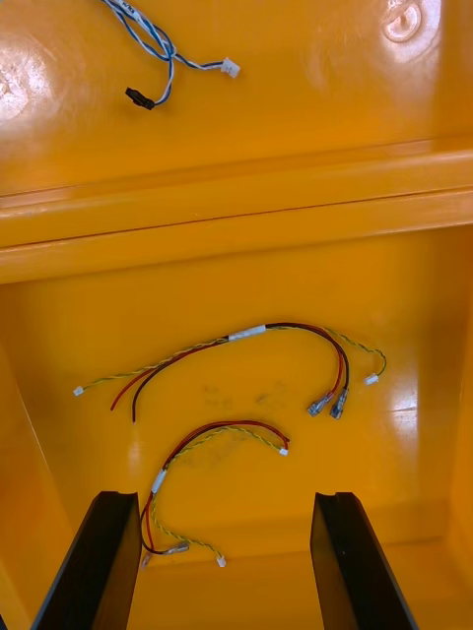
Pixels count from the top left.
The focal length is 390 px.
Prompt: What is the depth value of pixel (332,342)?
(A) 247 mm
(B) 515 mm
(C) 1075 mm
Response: A

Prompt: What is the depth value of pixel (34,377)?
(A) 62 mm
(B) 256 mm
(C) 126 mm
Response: B

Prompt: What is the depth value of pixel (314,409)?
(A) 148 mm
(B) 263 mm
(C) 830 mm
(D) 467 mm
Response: B

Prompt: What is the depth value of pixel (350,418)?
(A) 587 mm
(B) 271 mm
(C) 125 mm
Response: B

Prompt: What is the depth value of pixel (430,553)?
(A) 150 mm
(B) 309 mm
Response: B

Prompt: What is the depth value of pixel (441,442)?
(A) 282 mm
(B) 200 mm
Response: A

